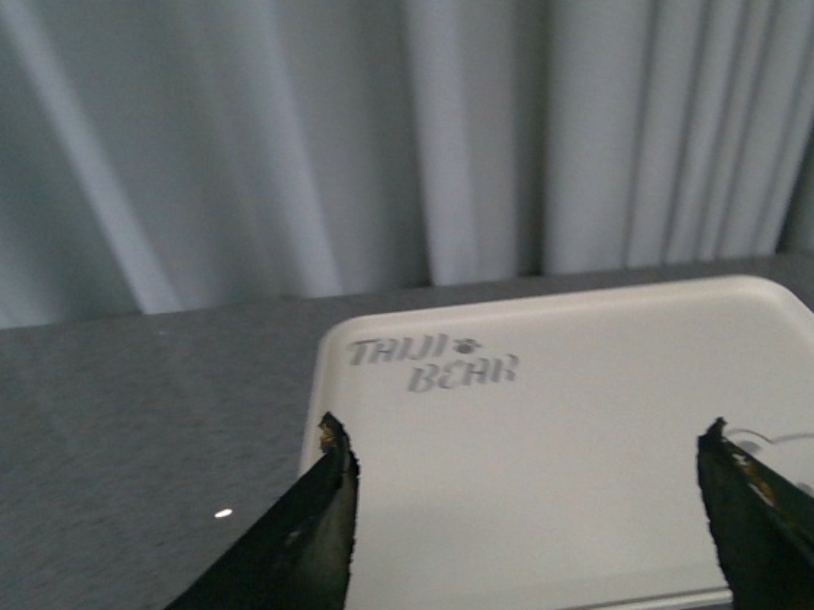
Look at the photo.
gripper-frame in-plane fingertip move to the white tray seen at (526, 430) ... 3.2 centimetres right, then 18.1 centimetres down.
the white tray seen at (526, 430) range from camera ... 38.9 centimetres.
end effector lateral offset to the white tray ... 3.2 centimetres right.
